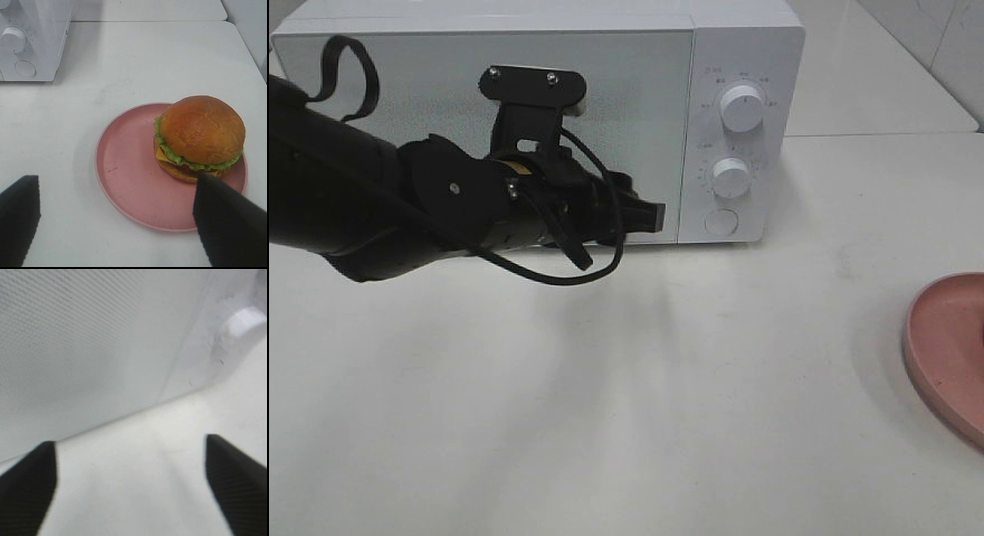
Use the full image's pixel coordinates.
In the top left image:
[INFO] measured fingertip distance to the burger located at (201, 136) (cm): 22.9
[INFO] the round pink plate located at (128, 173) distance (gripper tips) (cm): 28.4
